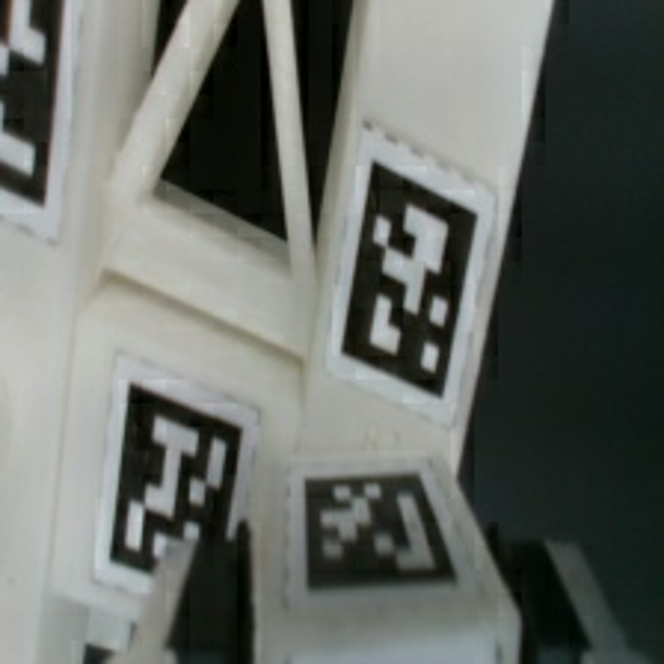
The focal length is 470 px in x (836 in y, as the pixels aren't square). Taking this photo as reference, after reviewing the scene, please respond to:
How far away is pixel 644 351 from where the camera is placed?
6.86 inches

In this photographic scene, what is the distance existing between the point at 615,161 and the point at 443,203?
0.113 m

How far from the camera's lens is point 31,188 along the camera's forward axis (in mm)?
76

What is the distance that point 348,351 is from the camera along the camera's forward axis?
0.282 ft

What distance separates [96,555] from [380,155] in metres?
0.066

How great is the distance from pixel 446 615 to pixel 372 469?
0.023 metres

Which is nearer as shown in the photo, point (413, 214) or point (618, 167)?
point (413, 214)

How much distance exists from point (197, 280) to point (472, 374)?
5.3 centimetres

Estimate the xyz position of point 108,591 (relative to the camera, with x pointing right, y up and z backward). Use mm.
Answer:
(-43, -28, -88)

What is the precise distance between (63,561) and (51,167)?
40 mm

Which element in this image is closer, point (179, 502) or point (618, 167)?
point (179, 502)

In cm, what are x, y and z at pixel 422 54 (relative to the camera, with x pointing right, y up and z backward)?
(1.5, 2.6, -8.0)

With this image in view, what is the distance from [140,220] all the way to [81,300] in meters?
0.013

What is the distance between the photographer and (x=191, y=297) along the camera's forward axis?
0.090 meters

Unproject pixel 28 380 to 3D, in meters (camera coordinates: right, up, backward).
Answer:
(-0.053, -0.005, -0.080)

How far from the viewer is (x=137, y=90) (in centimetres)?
9.8

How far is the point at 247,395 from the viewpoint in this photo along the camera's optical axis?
0.086 m

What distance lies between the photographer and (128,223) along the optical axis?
0.087 metres

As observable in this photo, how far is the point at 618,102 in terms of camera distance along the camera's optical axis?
161mm

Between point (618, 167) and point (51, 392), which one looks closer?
point (51, 392)

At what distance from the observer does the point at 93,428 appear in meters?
0.083
